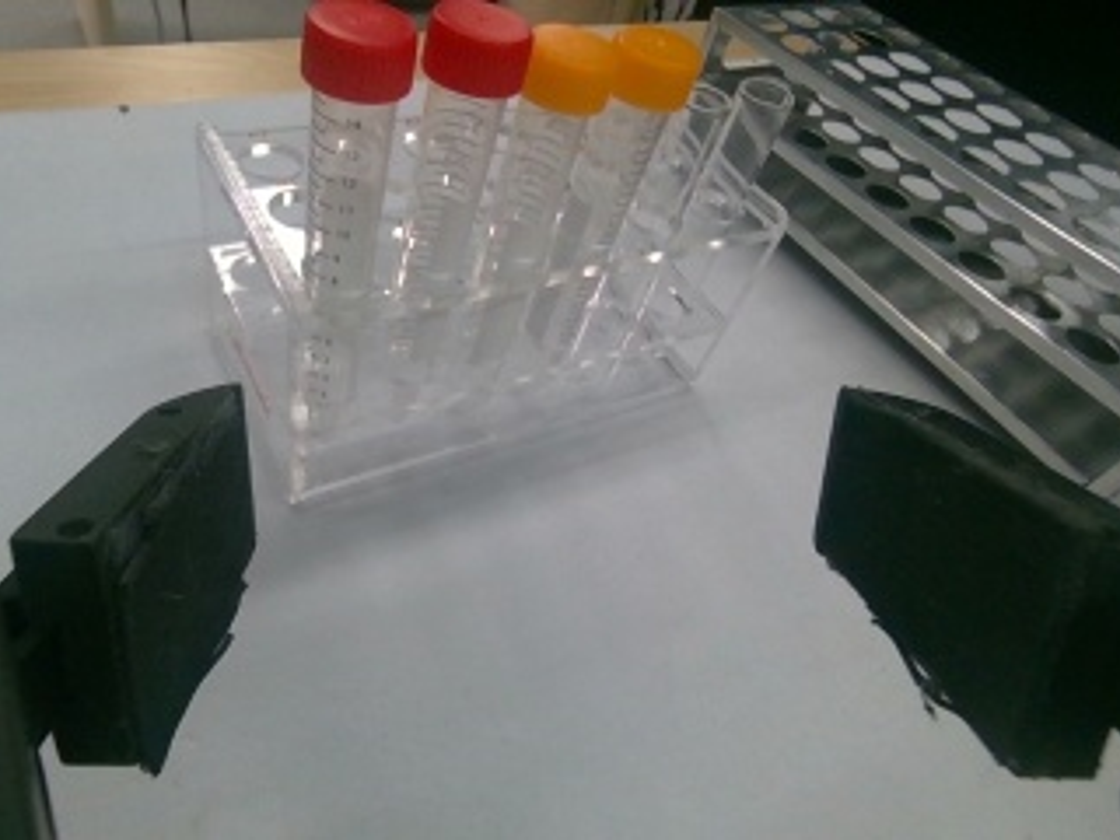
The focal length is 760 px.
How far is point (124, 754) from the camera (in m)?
0.068
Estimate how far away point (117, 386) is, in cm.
23.4
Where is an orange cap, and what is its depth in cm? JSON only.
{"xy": [663, 61], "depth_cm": 16.5}
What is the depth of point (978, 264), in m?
0.285
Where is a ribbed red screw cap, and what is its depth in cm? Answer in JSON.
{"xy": [358, 54], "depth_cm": 13.2}
